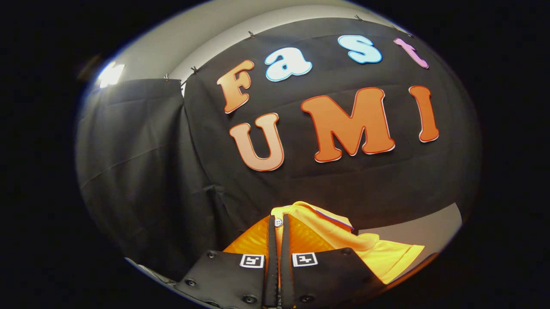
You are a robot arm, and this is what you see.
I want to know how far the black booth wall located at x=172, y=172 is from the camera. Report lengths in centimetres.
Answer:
68.4 cm
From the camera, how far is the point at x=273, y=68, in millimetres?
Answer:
565 mm
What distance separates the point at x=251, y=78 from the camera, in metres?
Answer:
0.625 m
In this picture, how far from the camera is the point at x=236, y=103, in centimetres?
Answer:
70.5 cm
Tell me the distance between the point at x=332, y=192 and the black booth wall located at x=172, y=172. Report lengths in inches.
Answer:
37.9 in
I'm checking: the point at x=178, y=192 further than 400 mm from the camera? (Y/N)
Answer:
Y
